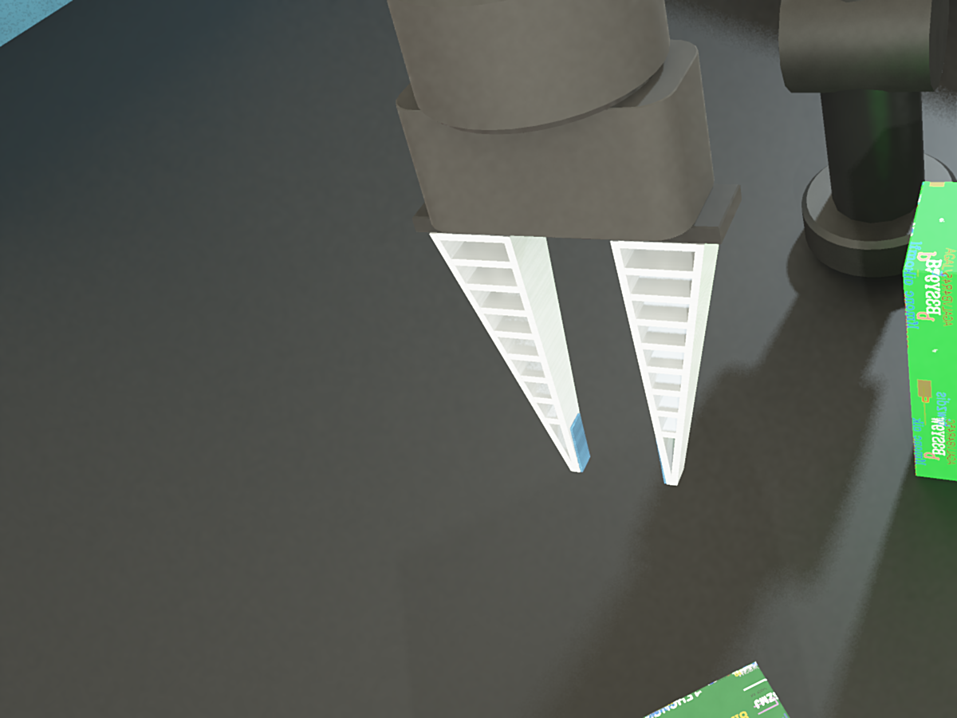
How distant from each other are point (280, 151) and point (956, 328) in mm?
741

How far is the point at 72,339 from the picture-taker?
3.499 feet

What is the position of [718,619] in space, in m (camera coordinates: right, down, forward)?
(0.141, 0.153, 0.692)

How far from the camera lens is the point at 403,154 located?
1103 mm

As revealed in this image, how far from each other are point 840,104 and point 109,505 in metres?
0.607

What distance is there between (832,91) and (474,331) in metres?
0.320

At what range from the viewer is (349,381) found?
3.020 ft

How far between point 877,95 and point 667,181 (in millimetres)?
477

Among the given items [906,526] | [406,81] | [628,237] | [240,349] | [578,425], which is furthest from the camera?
[406,81]

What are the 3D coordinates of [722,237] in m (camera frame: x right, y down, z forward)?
(0.069, -0.035, 0.334)

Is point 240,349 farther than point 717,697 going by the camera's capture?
Yes

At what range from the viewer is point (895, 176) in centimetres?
78.6

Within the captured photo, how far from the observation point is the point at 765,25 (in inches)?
41.93

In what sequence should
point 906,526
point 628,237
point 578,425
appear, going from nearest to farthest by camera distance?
1. point 628,237
2. point 578,425
3. point 906,526

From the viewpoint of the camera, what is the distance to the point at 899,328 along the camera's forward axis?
794mm

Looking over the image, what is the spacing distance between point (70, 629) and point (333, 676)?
21.9 cm

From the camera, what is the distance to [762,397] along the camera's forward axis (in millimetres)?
789

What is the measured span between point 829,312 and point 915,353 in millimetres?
190

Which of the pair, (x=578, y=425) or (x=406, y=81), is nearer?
(x=578, y=425)

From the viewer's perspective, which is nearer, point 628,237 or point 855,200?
point 628,237

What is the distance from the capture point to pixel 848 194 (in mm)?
808

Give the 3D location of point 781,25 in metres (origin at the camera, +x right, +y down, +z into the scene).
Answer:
(0.186, -0.205, 0.722)

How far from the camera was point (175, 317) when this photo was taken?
41.04 inches
